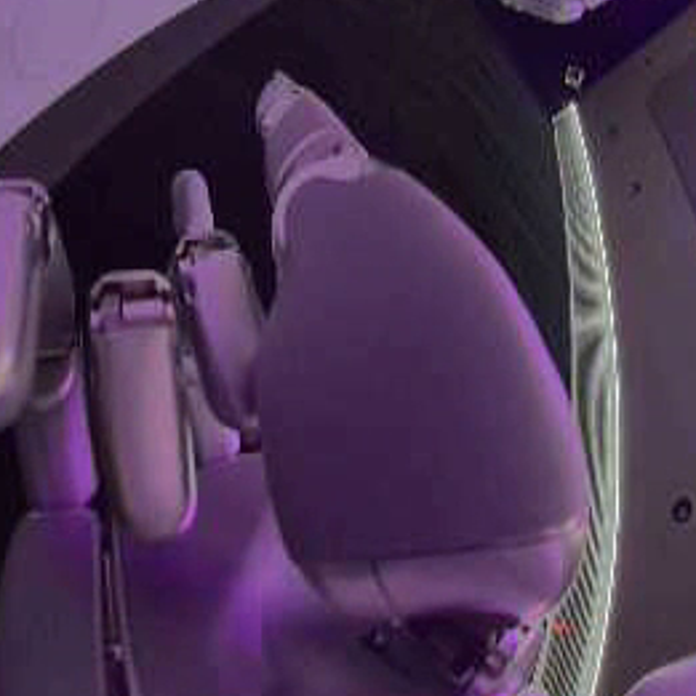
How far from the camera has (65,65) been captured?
138 millimetres

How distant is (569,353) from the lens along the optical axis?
144.3 centimetres

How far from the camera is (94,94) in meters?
0.20

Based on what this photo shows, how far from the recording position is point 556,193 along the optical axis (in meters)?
1.79

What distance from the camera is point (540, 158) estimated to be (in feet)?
5.81

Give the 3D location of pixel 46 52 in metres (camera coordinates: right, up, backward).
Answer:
(-0.161, 0.119, -0.116)

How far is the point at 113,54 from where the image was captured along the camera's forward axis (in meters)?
0.18

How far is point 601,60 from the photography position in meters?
1.87

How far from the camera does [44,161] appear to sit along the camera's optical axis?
7.69 inches

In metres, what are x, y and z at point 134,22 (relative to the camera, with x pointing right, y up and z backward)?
(-0.148, 0.178, -0.174)

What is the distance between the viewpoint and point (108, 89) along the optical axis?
0.22m

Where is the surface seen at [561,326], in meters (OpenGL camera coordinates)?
(0.933, 0.032, -1.449)
